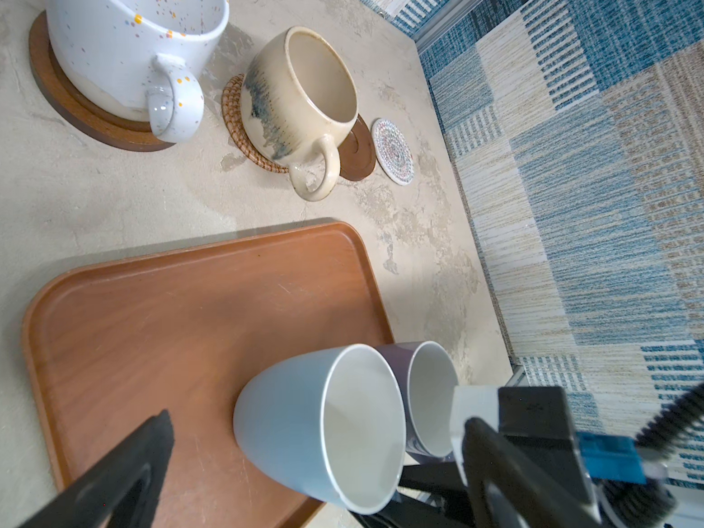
Operator question: is the rattan coaster at (235, 127) to the gripper's left in this view? Answer yes or no.
yes
Would moving the gripper 15 inches in its pointing direction leave it still before the rattan coaster at (235, 127)? Answer yes or no.
no
To get the rattan coaster at (235, 127) straight ahead of the gripper, up or down in its camera view?
up
